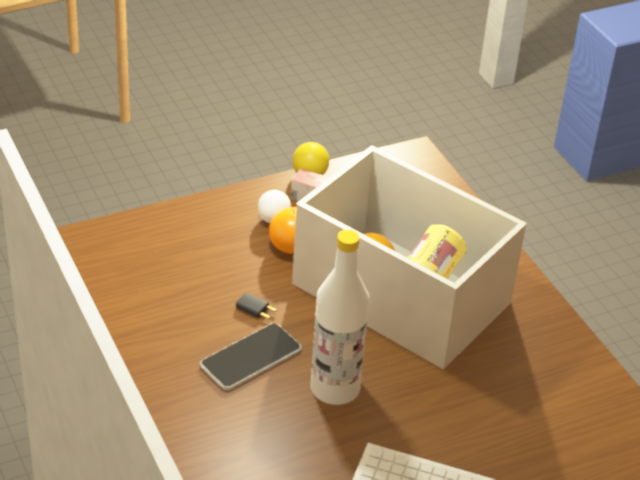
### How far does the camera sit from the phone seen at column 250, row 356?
7.3 ft

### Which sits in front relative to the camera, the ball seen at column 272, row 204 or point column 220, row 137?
The ball seen at column 272, row 204

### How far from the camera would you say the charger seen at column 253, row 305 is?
7.6 ft

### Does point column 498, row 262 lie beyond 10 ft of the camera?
No

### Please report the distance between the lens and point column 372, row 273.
7.3 ft

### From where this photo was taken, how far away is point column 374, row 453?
6.8 ft

